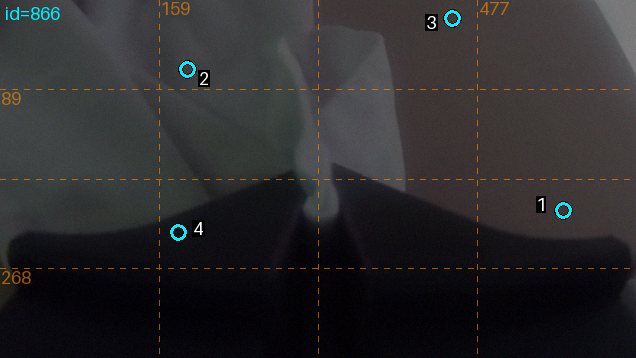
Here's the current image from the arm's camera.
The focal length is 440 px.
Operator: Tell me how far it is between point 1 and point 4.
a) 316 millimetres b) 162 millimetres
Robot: a
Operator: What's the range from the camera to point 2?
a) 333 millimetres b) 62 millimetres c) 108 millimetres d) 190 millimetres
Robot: d
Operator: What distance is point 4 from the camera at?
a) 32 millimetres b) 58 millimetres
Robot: b
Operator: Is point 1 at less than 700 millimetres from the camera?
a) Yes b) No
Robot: a
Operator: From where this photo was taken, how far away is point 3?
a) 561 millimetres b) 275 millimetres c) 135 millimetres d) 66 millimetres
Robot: b
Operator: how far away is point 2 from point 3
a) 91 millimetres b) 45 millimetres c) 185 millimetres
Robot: c
